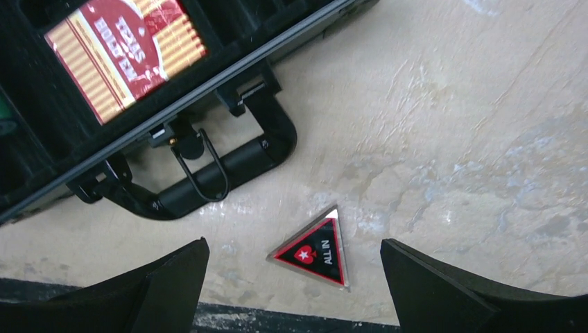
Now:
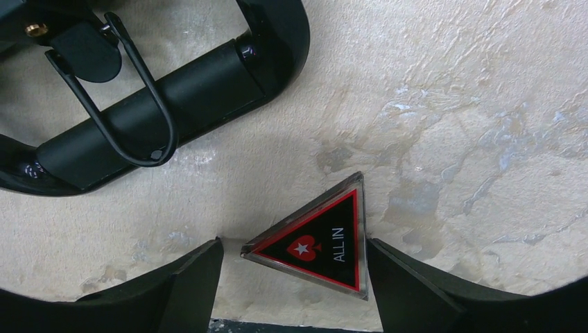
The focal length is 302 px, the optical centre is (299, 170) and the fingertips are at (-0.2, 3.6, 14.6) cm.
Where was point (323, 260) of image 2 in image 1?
[318, 263]
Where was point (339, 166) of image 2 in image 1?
[323, 201]
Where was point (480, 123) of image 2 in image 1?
[408, 173]
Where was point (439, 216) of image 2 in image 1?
[392, 233]
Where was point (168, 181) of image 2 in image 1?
[222, 212]
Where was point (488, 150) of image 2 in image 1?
[416, 189]
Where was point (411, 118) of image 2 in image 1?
[363, 171]
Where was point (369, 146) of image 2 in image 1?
[340, 189]
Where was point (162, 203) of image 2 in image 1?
[218, 226]
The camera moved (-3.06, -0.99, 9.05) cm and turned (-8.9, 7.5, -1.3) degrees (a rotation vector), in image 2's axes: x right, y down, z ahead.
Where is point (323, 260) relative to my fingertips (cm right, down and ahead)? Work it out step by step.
Match in image 1: (318, 263)
Lens distortion: small
Corrected for the turn = (318, 263) rotated by (8.9, -7.5, 1.3) degrees = (277, 214)
Disparity in x = 277 - 323 = -46 px
Pixels from centre = 277 - 299 = -22 px
Depth = (focal length * move right - pixels from centre * move ahead) / disparity = (302 * (-3.06) - (-22) * 9.05) / (-46) = (-924.12 - (-199.1)) / (-46) = -725.02 / (-46) = 15.8 cm
Right of the camera = (x - centre x) * depth / focal length = (323 - 299) * 15.8 / 302 = 1.3 cm
Down from the camera = (y - centre y) * depth / focal length = (260 - 170) * 15.8 / 302 = 4.7 cm
From the fingertips = (right, down, depth) - fingertips = (1.3, 4.7, 15.8) - (-0.2, 3.6, 14.6) = (1.5, 1.1, 1.2) cm
Is that point where the fingertips would close? maybe
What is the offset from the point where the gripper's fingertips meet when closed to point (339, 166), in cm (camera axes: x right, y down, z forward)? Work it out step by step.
Match in image 1: (323, 201)
Lens distortion: small
Corrected for the turn = (323, 201) rotated by (8.9, -7.5, 1.3) degrees = (283, 154)
Disparity in x = 283 - 339 = -56 px
Pixels from centre = 283 - 299 = -16 px
Depth = (focal length * move right - pixels from centre * move ahead) / disparity = (302 * (-3.06) - (-16) * 9.05) / (-56) = (-924.12 - (-144.8)) / (-56) = -779.32 / (-56) = 13.9 cm
Right of the camera = (x - centre x) * depth / focal length = (339 - 299) * 13.9 / 302 = 1.8 cm
Down from the camera = (y - centre y) * depth / focal length = (166 - 170) * 13.9 / 302 = -0.2 cm
From the fingertips = (right, down, depth) - fingertips = (1.8, -0.2, 13.9) - (-0.2, 3.6, 14.6) = (2.0, -3.8, -0.7) cm
Is that point where the fingertips would close? no
